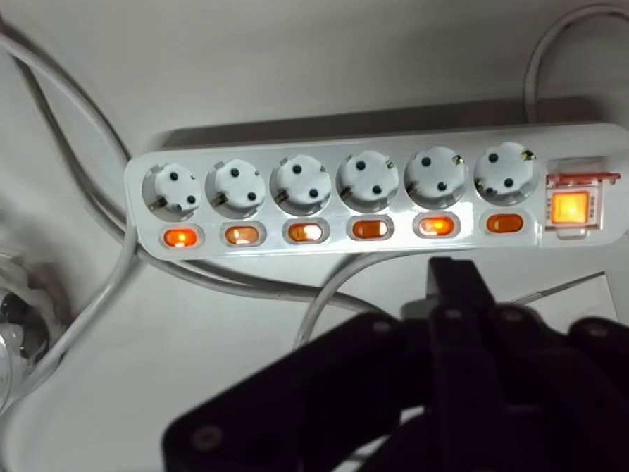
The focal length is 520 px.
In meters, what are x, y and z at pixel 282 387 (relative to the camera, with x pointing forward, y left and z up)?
(0.099, 0.006, -0.029)

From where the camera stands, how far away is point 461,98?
34.1cm

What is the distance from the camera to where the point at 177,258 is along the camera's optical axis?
1.171 ft

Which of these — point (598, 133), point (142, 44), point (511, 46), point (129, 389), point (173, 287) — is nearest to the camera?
point (598, 133)

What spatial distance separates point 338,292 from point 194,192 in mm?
126

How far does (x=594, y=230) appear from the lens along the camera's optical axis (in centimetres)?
30.2

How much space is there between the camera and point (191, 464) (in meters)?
0.081

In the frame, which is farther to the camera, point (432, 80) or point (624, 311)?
point (624, 311)

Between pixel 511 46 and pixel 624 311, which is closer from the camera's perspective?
pixel 511 46

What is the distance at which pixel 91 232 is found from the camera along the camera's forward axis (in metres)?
0.397

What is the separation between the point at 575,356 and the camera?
0.323ft

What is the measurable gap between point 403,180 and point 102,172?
8.53 inches

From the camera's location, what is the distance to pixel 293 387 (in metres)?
0.099

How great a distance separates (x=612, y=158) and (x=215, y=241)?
25.1 cm

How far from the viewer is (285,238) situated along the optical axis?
33.8cm

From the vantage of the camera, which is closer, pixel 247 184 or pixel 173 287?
pixel 247 184

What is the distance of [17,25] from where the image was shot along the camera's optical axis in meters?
0.363

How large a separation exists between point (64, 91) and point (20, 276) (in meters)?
0.139

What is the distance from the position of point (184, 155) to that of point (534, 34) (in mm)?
237

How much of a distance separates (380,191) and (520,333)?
224 millimetres

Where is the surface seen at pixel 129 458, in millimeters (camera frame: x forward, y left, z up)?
(450, 153, -187)

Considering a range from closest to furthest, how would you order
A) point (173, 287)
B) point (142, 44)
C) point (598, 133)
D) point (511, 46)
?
point (598, 133) → point (511, 46) → point (142, 44) → point (173, 287)

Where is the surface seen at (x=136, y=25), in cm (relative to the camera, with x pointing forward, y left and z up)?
(35.4, 11.6, 13.9)
